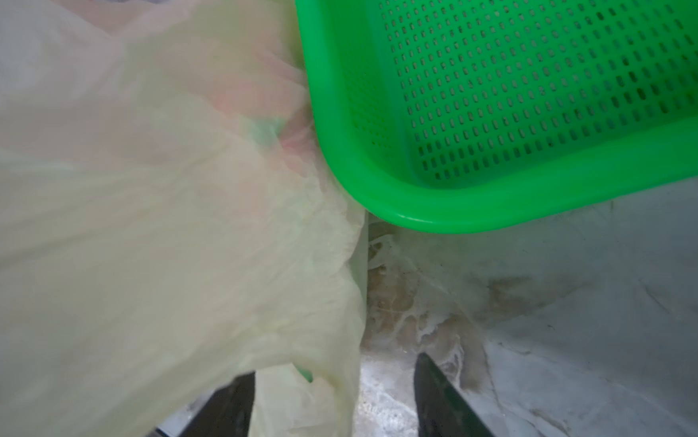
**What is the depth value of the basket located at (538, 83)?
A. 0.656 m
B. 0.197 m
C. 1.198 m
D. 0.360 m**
B.

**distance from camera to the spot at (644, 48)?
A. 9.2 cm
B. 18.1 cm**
B.

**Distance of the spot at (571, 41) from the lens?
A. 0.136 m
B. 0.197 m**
B.

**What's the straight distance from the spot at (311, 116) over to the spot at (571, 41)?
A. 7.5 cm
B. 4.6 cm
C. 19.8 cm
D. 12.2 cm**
C.

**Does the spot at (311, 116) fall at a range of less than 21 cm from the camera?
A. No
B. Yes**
B.

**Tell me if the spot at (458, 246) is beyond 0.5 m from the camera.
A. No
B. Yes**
A.

